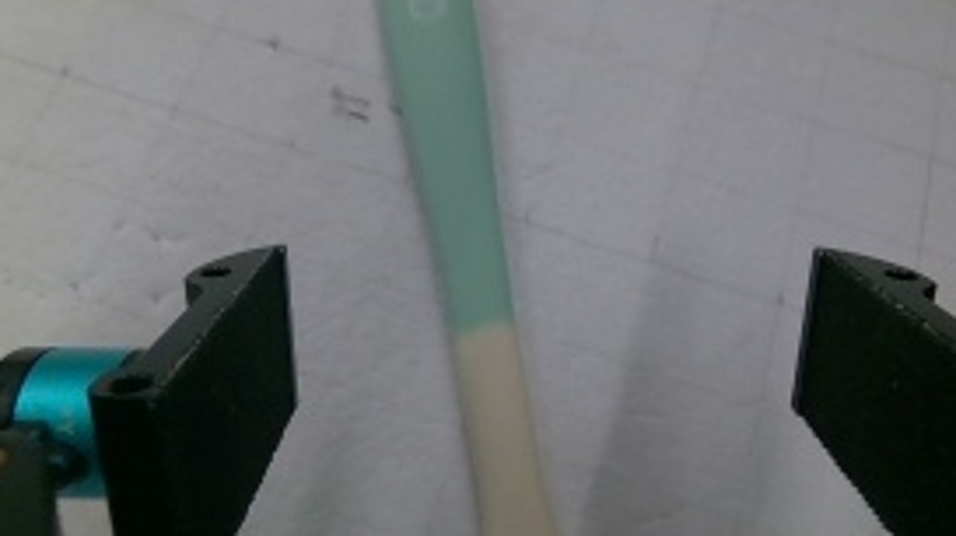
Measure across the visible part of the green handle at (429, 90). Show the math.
True span ~ 1.6 cm
Edge pixels: (398, 96), (481, 81)
Span in pixels = sqrt((481 - 398)**2 + (96 - 81)**2) = 84 px
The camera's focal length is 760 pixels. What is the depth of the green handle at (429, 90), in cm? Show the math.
Distance = focal length * true span / span in pixels = 760 * 1.6 / 84 = 14.5 cm
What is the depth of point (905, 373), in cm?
8.1
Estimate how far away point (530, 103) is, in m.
0.15
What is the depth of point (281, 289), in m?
0.10
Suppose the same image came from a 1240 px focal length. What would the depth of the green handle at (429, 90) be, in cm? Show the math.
Distance = focal length * true span / span in pixels = 1240 * 1.6 / 84 = 23.6 cm
